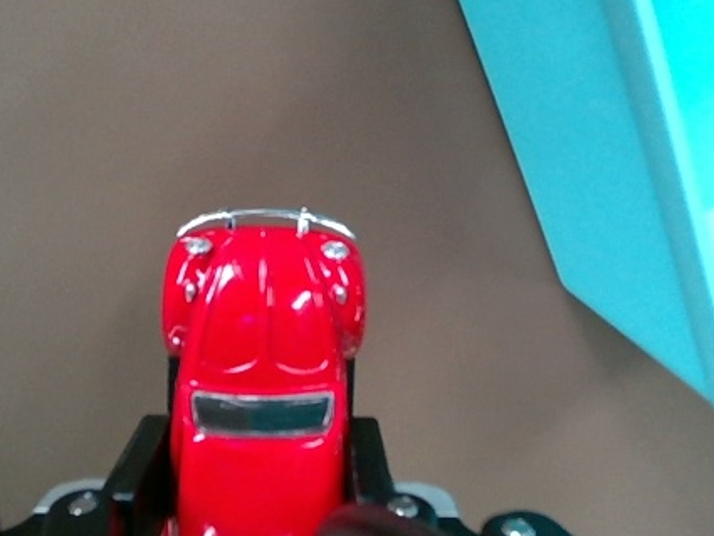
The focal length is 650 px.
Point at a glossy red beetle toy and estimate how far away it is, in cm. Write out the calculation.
Position in the image: (264, 284)
Endpoints: (171, 412), (347, 413)
Apparent size = √((347 − 171)² + (413 − 412)²) = 176 px
Physical size ≈ 3.7 cm
Depth = focal length × physical size ÷ apparent size = 650 × 3.7 ÷ 176 = 13.7 cm
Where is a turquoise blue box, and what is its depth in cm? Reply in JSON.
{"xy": [654, 44], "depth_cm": 14.1}
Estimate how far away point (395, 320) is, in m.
0.253
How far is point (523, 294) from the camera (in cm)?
26.7
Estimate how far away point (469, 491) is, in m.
0.287
